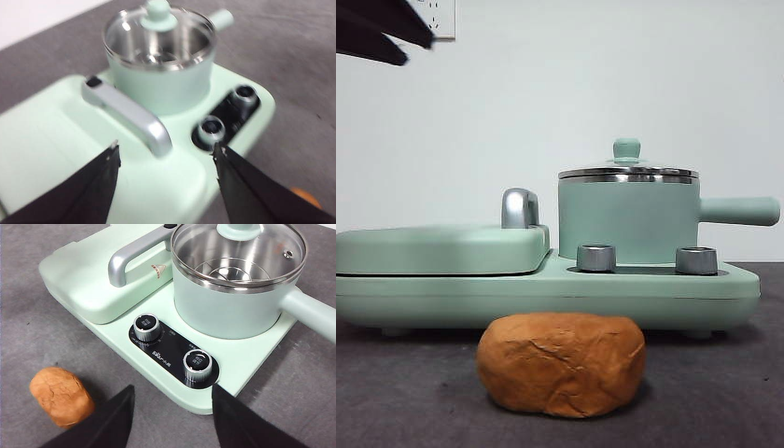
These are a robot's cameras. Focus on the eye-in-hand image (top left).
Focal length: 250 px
Question: Which way is the grill cover at (46,145) from the gripper, left or right?
Answer: That's left.

Question: how far is the grill cover at (46,145) in front of gripper along the direction its pointing
Use cm. Roughly is fine.
Answer: 15 centimetres.

